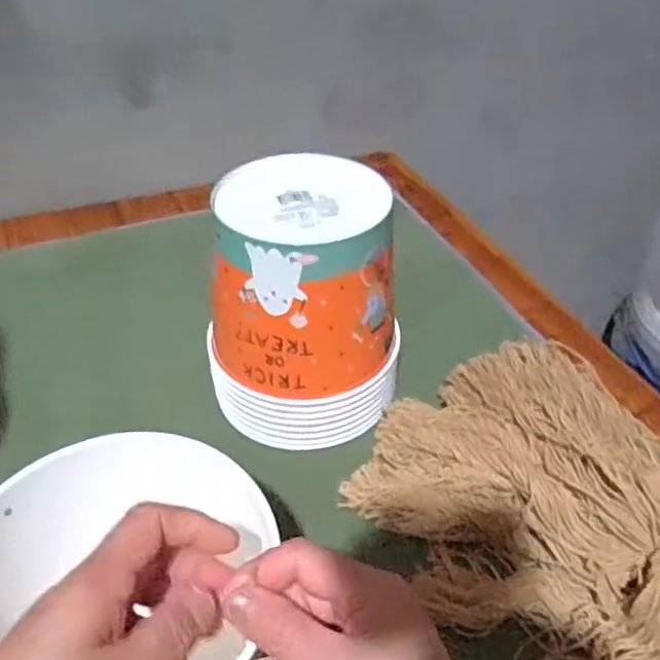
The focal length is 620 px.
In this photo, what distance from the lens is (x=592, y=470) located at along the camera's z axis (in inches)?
16.42

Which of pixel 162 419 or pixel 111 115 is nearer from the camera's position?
pixel 162 419

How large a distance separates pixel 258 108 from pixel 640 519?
0.644m

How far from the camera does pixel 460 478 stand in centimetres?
44.5

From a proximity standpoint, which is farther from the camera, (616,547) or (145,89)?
(145,89)

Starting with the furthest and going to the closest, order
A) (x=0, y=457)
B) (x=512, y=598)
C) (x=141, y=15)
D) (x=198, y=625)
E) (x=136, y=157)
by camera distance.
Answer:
(x=136, y=157)
(x=141, y=15)
(x=0, y=457)
(x=512, y=598)
(x=198, y=625)

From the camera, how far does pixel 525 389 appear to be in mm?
488

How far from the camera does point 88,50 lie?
0.711 meters

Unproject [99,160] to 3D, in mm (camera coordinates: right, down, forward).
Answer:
(-295, -216, 785)

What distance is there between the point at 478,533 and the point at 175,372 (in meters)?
0.311

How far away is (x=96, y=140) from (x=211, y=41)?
0.188 meters

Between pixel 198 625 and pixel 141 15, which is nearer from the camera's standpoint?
pixel 198 625

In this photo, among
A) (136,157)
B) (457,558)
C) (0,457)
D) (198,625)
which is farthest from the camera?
(136,157)

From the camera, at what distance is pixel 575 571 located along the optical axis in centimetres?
41.1

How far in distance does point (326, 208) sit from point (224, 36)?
16.28 inches

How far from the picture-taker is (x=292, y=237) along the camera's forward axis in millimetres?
419

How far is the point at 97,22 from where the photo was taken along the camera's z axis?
2.284ft

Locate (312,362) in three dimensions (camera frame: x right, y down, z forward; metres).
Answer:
(-0.014, 0.024, 0.459)

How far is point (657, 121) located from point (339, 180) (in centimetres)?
97.4

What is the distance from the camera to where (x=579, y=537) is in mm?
414

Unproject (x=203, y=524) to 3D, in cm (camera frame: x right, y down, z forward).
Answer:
(-5.6, 8.6, 27.1)

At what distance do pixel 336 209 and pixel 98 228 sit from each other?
18.93 inches

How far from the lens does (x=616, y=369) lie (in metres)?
0.587
